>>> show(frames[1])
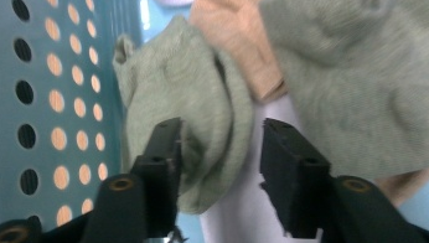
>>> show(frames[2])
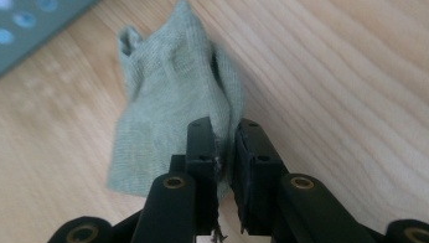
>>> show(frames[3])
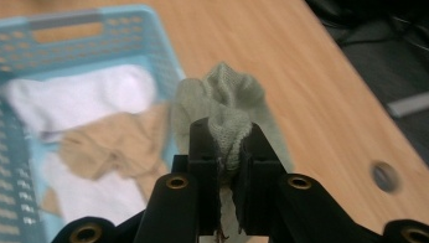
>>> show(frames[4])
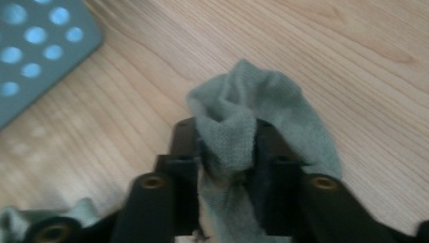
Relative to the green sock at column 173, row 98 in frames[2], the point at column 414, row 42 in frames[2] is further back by 33 millimeters.
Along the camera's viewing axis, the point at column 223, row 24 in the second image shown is 153 millimeters out.
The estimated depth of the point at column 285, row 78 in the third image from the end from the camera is 142 millimeters.
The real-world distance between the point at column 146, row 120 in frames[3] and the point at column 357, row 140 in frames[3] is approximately 327 millimeters.
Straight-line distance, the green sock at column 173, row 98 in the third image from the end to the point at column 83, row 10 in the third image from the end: 101 millimeters.
